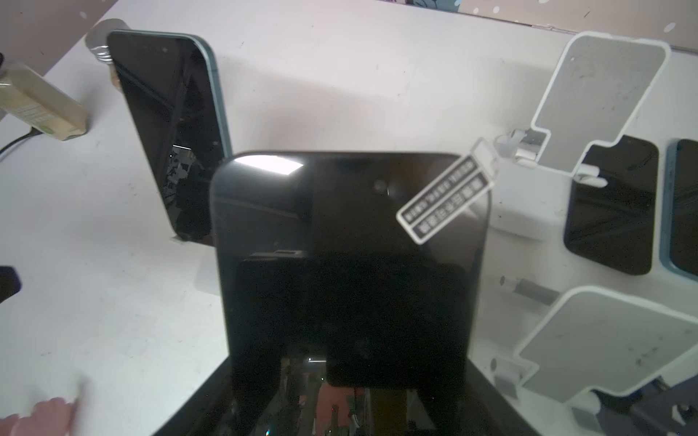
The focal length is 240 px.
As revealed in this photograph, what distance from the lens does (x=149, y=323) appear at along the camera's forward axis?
0.25m

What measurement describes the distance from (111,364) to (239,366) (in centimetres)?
28.2

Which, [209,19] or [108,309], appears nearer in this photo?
[108,309]

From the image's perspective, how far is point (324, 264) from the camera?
0.07 meters

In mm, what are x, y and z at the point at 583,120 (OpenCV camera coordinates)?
(190, -71, 198)

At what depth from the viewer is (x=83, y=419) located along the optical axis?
22.9 centimetres

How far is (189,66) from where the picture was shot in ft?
0.47

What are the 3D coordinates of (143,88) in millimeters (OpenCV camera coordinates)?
(-131, -76, 157)

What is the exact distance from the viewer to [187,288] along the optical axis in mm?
264

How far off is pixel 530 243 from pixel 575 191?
0.07 m

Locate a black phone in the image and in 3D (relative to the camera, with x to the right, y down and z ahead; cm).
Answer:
[347,245], at (0.0, 0.8, 6.5)

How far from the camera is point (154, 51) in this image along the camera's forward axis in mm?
144

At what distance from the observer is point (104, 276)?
275mm

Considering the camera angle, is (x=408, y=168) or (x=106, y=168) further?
(x=106, y=168)

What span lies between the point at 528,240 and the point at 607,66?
14.7cm

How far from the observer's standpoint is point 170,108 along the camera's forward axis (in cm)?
16.0

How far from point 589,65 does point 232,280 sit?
10.79 inches

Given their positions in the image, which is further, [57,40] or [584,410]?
[57,40]
